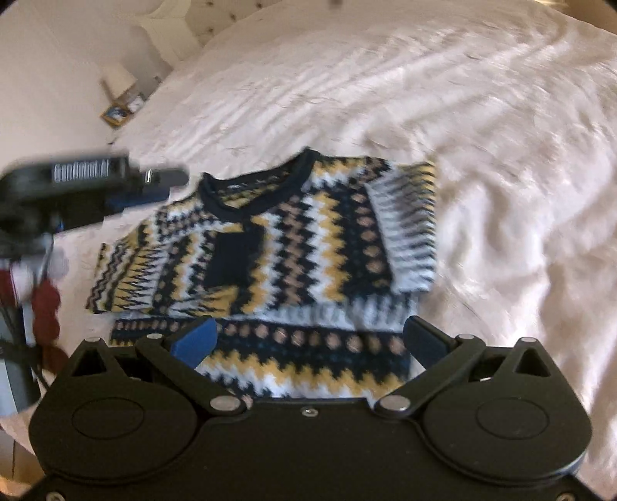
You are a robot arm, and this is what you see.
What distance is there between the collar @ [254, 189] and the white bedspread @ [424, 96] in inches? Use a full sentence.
The distance separating the collar @ [254, 189] and the white bedspread @ [424, 96] is roughly 10.7 inches.

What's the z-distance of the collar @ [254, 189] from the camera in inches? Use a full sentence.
The range from the camera to the collar @ [254, 189] is 14.1 inches.

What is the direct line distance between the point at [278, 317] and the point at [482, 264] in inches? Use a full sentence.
The point at [482, 264] lies at a distance from the point at [278, 317] of about 7.0 inches.

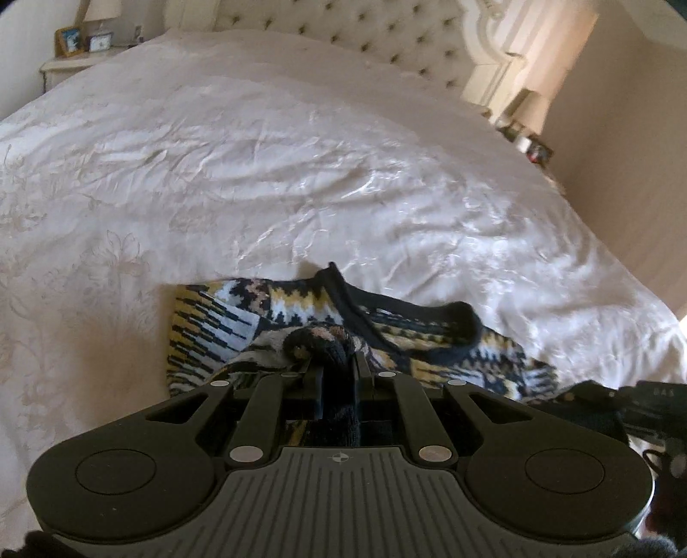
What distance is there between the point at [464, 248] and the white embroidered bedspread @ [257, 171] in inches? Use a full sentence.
The distance separating the point at [464, 248] and the white embroidered bedspread @ [257, 171] is roughly 13.1 inches.

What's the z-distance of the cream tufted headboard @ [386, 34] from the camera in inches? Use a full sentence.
The range from the camera to the cream tufted headboard @ [386, 34] is 43.8 inches.

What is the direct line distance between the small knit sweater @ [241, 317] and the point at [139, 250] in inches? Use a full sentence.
The point at [139, 250] lies at a distance from the small knit sweater @ [241, 317] of about 5.1 inches.

